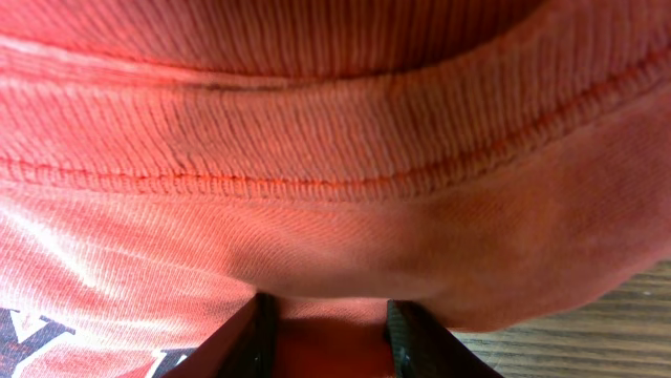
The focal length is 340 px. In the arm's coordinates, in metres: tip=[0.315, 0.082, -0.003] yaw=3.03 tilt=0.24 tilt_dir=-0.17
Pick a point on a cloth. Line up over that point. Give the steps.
Cloth: pixel (343, 155)
Where the gripper would land: (331, 312)
Offset right in the image ~ 0.005 m
Offset up in the image ~ 0.051 m
Image right, in the arm's axes = (cos(yaw), sin(yaw)) = (cos(3.03), sin(3.03)) = (-0.994, 0.111)
Image up, in the arm's axes = (-sin(yaw), cos(yaw)) = (-0.111, -0.994)
Move = offset right * image right + offset up * image up = 0.005 * (-0.994, 0.111) + 0.051 * (-0.111, -0.994) = (-0.011, -0.050) m
Target = tip + move = (0.315, 0.082) + (-0.011, -0.050) = (0.304, 0.032) m
Distance to move = sqrt((-0.011)**2 + (-0.050)**2) = 0.051 m
Already lined up (within 0.02 m)? 0.051 >= 0.02, so no
